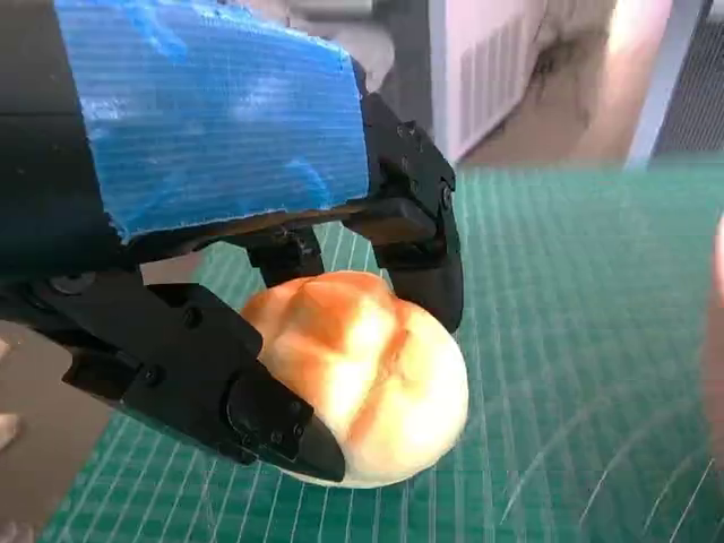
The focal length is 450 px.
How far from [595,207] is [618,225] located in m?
0.021

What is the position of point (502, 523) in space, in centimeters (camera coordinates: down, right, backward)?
(8.4, 4.8, -14.8)

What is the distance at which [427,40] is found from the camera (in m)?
1.214

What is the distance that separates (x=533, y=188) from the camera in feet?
0.967

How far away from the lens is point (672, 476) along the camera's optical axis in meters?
0.152

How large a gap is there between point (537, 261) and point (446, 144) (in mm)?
1240

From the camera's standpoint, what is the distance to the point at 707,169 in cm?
28.8

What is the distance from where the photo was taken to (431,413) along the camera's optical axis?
12.5 centimetres

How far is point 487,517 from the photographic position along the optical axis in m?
0.150

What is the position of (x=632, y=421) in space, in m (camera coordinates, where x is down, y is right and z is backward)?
(0.056, 0.104, -0.168)

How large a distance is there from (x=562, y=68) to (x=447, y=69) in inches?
46.49

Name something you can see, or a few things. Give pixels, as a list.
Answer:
- round golden bread roll (368,390)

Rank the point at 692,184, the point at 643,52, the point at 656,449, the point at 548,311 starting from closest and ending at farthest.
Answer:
1. the point at 656,449
2. the point at 548,311
3. the point at 692,184
4. the point at 643,52

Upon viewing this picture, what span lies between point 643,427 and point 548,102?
2.000 meters

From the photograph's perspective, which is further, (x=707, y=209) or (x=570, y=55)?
(x=570, y=55)

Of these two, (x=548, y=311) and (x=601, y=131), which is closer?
(x=548, y=311)

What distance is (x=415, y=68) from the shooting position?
127.6 cm

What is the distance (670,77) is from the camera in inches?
36.99
